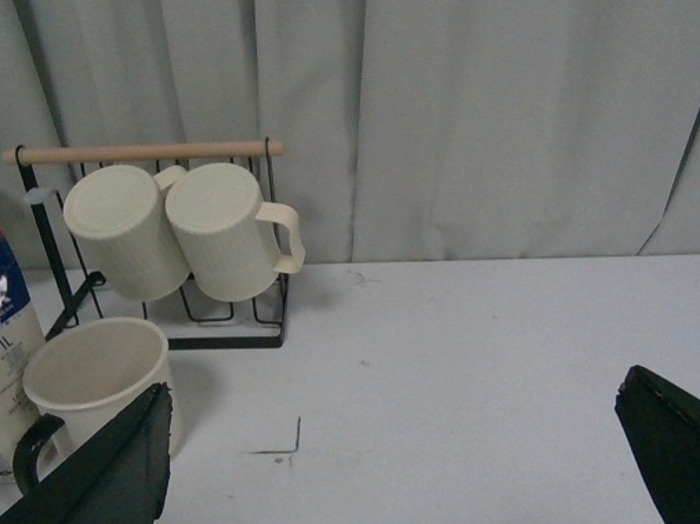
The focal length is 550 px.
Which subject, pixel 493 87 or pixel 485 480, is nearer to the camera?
pixel 485 480

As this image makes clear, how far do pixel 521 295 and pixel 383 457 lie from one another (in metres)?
0.26

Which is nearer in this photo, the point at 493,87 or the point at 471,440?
the point at 471,440

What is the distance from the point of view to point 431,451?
41.0 cm

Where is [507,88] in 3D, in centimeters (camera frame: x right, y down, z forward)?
(14.5, -16.0, 51.2)

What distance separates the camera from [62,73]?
1.659 ft

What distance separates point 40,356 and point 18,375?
18 mm

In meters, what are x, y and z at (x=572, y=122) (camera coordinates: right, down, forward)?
(0.212, -0.134, 0.533)

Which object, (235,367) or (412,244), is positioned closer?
(235,367)

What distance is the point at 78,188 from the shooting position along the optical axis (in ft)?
1.39

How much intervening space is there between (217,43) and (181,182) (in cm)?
13.4

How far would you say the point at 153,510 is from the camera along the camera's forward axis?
0.09 metres

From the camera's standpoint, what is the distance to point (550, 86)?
513mm

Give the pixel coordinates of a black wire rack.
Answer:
[251,326]

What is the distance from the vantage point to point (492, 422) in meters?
0.43

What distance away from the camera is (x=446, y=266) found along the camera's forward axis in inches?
24.85

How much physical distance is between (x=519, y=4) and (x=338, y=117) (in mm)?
183

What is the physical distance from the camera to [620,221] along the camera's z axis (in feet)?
2.00
